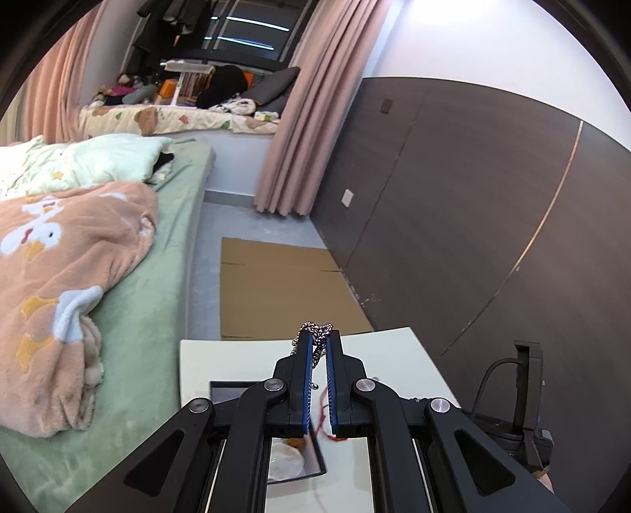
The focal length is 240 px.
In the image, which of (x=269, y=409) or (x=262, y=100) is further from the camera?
(x=262, y=100)

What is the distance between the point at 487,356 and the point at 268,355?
0.68 m

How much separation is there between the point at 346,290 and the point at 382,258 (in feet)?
0.98

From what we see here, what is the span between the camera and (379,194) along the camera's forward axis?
45.69 inches

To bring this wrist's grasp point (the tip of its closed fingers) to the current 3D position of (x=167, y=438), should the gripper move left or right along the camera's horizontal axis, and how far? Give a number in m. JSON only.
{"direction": "left", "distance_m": 0.041}

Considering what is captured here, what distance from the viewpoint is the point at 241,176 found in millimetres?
1564

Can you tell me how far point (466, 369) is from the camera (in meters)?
0.67

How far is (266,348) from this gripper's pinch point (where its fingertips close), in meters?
0.25

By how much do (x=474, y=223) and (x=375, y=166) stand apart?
0.68 m

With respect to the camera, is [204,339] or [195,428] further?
[204,339]

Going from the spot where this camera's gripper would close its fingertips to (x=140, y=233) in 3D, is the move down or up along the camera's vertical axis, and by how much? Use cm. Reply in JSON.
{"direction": "up", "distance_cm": 12.2}

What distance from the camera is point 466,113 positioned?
663mm

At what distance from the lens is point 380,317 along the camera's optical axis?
1097 millimetres

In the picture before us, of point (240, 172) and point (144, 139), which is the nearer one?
point (144, 139)

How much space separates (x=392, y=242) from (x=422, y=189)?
28.0 cm

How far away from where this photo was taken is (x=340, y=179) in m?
1.51

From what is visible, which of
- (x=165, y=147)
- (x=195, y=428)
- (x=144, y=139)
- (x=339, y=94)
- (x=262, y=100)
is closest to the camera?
(x=195, y=428)

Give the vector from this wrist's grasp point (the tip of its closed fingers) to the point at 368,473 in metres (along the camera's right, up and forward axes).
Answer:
(0.067, -0.225, 0.103)

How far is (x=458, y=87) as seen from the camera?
0.67 metres

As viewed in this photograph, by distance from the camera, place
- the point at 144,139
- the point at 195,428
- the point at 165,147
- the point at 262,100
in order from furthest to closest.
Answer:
the point at 262,100, the point at 165,147, the point at 144,139, the point at 195,428

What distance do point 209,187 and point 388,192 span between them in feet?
3.99

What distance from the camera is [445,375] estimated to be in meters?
0.74

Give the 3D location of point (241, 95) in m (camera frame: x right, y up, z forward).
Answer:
(-0.616, 1.455, 1.513)

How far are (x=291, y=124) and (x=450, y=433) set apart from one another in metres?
1.58

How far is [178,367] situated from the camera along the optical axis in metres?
0.29

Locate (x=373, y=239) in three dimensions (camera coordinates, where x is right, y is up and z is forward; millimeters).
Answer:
(279, 174, 1189)

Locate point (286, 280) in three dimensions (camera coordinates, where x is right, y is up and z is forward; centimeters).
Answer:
(-15.7, -3.0, 122.2)
